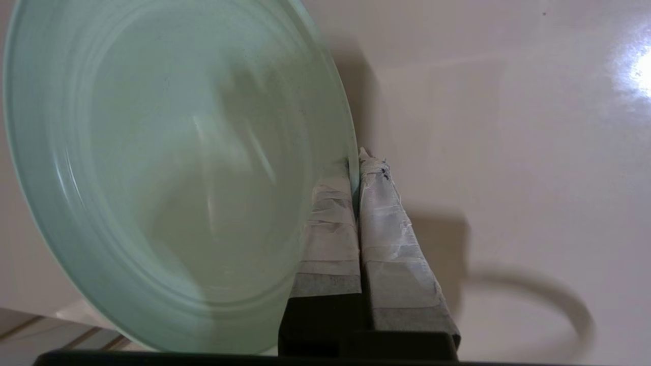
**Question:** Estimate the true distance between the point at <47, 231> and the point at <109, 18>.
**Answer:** 12.1 centimeters

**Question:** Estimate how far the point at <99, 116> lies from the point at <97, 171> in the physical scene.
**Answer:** 3.3 centimeters

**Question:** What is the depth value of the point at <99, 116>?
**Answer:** 18.8 centimeters

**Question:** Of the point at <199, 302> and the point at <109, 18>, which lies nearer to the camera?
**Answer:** the point at <109, 18>

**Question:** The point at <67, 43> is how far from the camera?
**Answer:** 16.6 centimeters

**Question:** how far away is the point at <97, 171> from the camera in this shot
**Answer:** 19.6 centimeters

